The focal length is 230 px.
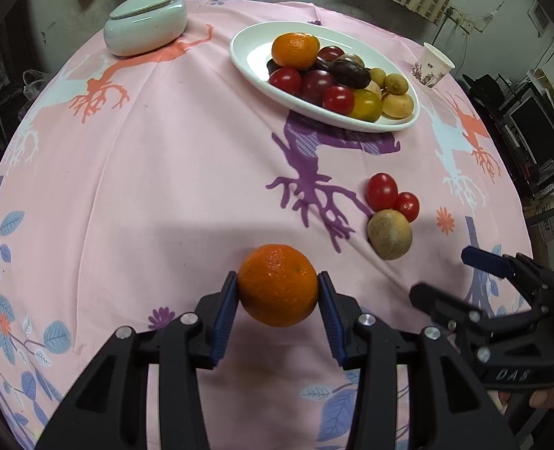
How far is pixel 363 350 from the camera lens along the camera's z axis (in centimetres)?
6.5

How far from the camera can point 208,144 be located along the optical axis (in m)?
0.180

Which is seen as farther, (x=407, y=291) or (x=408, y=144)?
(x=408, y=144)

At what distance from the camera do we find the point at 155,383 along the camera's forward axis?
0.366ft

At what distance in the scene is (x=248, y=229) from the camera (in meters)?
0.164

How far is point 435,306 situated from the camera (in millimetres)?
98

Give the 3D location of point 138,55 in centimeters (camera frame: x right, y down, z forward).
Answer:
(-20.5, -24.7, 21.4)

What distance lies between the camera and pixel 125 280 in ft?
0.436

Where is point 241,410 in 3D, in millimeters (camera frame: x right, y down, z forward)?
(-25, 131, 118)

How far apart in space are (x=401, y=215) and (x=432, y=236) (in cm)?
7.1

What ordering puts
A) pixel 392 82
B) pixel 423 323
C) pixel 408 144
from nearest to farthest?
pixel 423 323
pixel 392 82
pixel 408 144

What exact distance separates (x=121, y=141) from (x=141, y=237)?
100 mm

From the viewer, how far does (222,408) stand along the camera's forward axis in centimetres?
11.6

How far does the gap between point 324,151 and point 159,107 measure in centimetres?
17.1

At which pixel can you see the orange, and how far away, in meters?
(277,290), 0.101 meters

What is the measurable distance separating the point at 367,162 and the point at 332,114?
2.47 inches

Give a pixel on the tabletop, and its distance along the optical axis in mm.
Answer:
(166, 177), 164 mm

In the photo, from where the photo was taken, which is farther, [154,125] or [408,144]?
[408,144]

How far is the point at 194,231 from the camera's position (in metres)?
0.156
